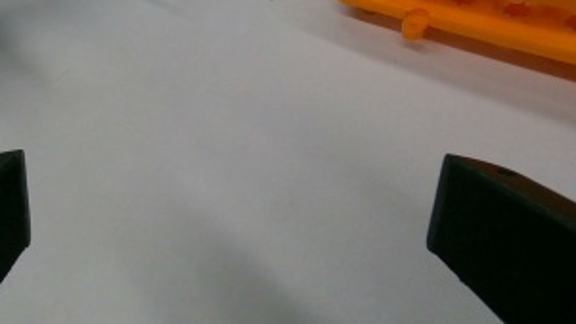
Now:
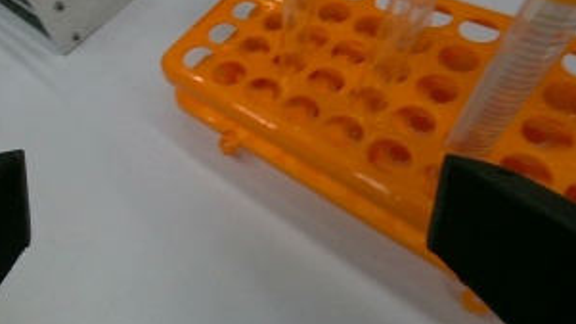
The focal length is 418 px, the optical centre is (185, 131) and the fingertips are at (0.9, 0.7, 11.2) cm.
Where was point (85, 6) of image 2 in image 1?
out of view
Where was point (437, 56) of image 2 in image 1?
out of view
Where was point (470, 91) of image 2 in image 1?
out of view
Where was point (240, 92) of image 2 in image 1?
out of view
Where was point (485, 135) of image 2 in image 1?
out of view
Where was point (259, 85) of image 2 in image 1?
out of view
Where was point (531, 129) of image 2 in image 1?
out of view
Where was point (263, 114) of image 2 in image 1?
out of view
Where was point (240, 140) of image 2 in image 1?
[430, 19]
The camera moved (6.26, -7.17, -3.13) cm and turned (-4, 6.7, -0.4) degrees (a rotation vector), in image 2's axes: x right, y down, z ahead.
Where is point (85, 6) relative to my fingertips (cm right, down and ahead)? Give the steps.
Same point in image 1: out of view, so can't triangulate
Estimated depth ≈ 32.4 cm
Right of the camera = (x - centre x) · depth / focal length = (85 - 185) · 32.4 / 418 = -7.8 cm
Down from the camera = (y - centre y) · depth / focal length = (6 - 131) · 32.4 / 418 = -9.7 cm
Offset = (right, down, depth) - fingertips = (-7.8, -9.7, 32.4) - (0.9, 0.7, 11.2) = (-8.7, -10.4, 21.2) cm
Would the fingertips close on that exact spot? no
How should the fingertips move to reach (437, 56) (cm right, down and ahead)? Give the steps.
Same point in image 1: out of view, so can't triangulate
Estimated depth ≈ 20.4 cm
Right of the camera = (x - centre x) · depth / focal length = (437 - 185) · 20.4 / 418 = 12.3 cm
Down from the camera = (y - centre y) · depth / focal length = (56 - 131) · 20.4 / 418 = -3.7 cm
Offset = (right, down, depth) - fingertips = (12.3, -3.7, 20.4) - (0.9, 0.7, 11.2) = (11.4, -4.4, 9.2) cm
Would the fingertips close on that exact spot? no
